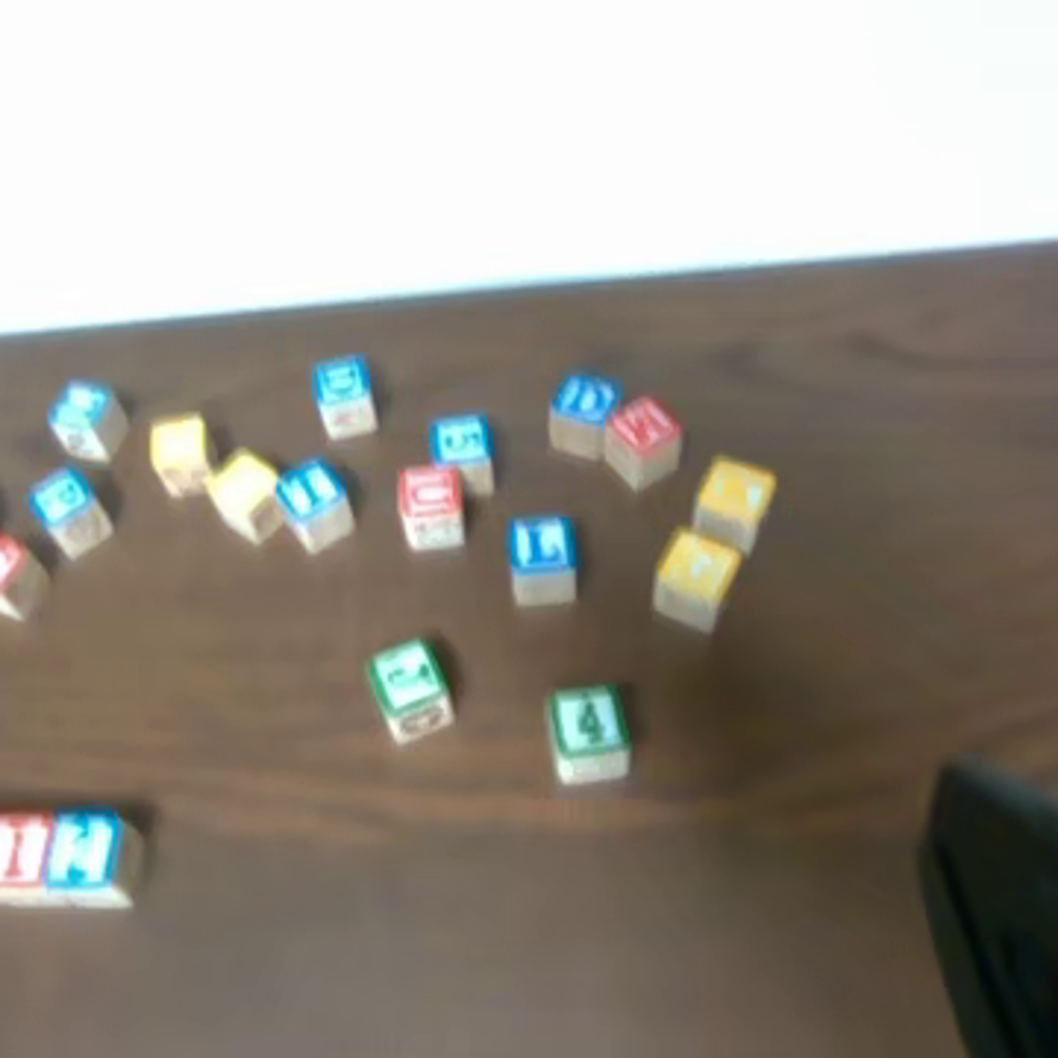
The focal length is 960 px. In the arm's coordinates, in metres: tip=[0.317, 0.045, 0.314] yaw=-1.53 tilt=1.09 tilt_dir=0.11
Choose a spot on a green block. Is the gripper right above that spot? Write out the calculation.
Green block: pixel (407, 674)
Spot straight below the gripper: below the image
Error right in the image: about -0.039 m
Error up in the image: about 0.178 m
Image right, in the arm's axes = (cos(yaw), sin(yaw)) = (cos(-1.53), sin(-1.53)) = (0.041, -0.999)
Image up, in the arm's axes = (-sin(yaw), cos(yaw)) = (0.999, 0.041)
Move = error right * image right + error up * image up = -0.039 * (0.041, -0.999) + 0.178 * (0.999, 0.041) = (0.176, 0.046) m
Goal = tip + move = (0.317, 0.045) + (0.176, 0.046) = (0.493, 0.091) m
Length of the move = sqrt(0.176^2 + 0.046^2) = 0.182 m
Lined up (within 0.02 m)? 0.182 >= 0.02, so no
